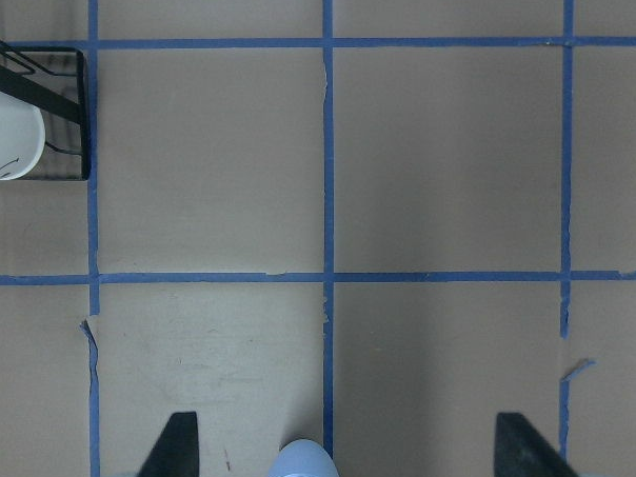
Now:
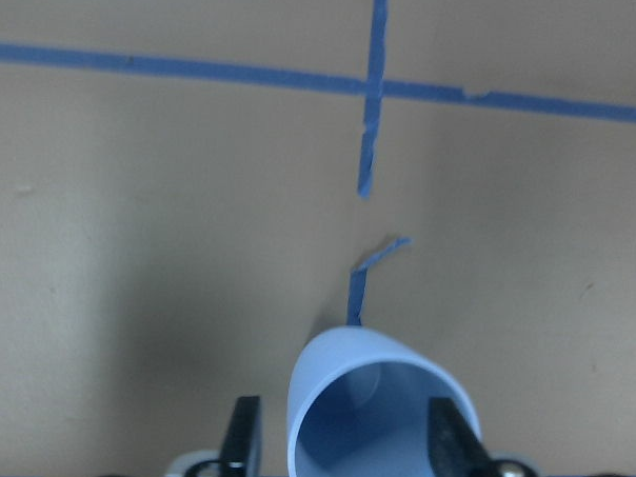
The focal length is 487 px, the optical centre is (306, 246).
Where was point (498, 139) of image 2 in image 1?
out of view
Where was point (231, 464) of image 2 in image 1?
on the gripper
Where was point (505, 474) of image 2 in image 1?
on the gripper
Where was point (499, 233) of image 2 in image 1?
out of view
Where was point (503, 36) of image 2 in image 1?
out of view
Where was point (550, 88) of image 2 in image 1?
out of view
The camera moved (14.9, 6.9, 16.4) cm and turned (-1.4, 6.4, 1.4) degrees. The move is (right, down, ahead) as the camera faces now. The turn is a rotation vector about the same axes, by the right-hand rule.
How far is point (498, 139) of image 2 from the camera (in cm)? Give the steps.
In image 1: out of view, so can't triangulate
Depth ≈ 32.7 cm
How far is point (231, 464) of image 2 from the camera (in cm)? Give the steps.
In image 1: it moves with the camera, so can't triangulate
Depth ≈ 11.5 cm
